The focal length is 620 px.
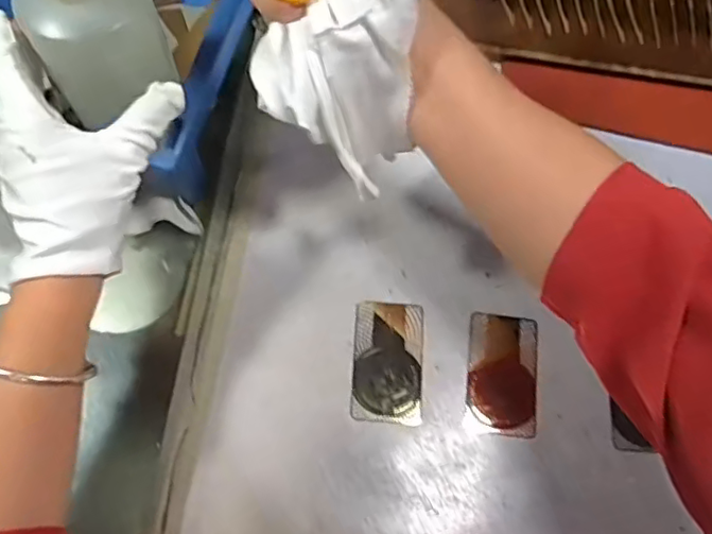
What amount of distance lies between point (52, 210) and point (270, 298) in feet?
0.557

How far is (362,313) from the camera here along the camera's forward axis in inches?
17.86

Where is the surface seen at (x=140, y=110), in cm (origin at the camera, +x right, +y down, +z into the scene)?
(-11.6, -8.3, 33.5)

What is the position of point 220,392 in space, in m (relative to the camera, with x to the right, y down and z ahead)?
(-0.094, 0.086, 0.425)

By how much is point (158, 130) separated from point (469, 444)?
281 mm

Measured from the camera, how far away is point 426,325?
0.455 metres

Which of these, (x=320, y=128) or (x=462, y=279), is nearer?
(x=320, y=128)

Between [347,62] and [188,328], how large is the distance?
0.225m

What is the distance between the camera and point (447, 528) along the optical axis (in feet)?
1.307

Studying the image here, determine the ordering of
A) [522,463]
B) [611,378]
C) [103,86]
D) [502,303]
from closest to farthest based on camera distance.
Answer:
[611,378], [103,86], [522,463], [502,303]

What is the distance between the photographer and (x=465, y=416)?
1.410 ft

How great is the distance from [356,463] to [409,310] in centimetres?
11.6

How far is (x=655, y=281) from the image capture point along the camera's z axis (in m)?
0.294

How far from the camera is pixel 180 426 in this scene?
415mm

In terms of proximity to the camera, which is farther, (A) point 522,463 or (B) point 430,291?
(B) point 430,291

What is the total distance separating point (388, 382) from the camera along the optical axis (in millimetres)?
433

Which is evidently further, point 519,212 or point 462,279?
point 462,279

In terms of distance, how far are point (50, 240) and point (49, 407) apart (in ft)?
0.288

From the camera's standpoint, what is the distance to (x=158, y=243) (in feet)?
1.568

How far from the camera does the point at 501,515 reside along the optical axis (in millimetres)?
403

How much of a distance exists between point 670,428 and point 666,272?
2.83 inches

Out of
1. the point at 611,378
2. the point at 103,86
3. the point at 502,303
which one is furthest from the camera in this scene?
the point at 502,303

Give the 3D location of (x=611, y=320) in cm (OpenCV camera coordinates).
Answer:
(12.8, 2.7, 31.3)
